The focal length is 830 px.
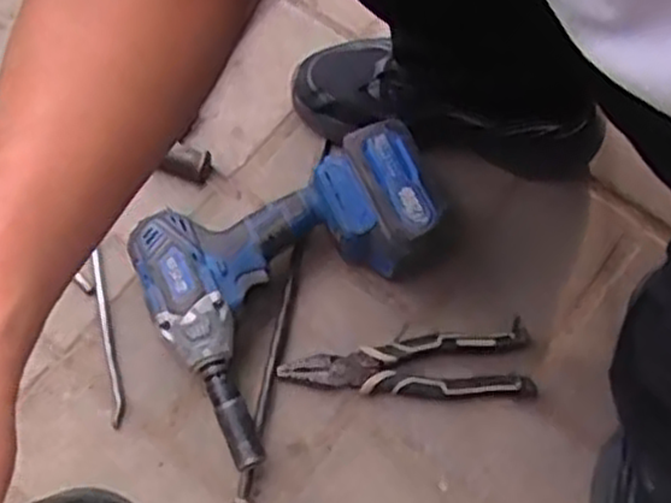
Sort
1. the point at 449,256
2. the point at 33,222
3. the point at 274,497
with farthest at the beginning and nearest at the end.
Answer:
the point at 449,256 > the point at 274,497 > the point at 33,222

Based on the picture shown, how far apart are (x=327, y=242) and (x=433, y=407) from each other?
158 millimetres

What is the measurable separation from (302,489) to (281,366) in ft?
0.305

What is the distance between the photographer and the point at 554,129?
0.679 m

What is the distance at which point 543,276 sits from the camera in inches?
27.66

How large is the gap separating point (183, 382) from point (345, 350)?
128 mm

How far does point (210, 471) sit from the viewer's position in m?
0.624

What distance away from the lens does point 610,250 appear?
715 millimetres

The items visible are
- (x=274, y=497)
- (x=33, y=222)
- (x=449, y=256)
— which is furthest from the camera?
(x=449, y=256)

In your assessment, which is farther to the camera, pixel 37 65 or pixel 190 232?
pixel 190 232

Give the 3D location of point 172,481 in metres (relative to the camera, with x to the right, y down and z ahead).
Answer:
(-0.121, 0.172, 0.622)

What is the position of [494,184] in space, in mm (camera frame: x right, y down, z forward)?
(139, -58, 730)

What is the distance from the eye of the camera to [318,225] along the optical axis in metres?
0.677

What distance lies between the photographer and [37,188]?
0.310 metres

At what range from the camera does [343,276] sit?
68.7 centimetres

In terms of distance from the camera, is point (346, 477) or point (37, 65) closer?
point (37, 65)

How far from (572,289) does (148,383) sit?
0.354 meters

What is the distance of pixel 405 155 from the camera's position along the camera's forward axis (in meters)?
0.657

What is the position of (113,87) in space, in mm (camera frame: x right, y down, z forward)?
(-90, -67, 340)

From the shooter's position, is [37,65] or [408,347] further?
[408,347]

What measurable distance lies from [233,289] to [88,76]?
325 mm

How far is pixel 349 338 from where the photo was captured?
2.172 feet

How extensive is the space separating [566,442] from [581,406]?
3.2 cm
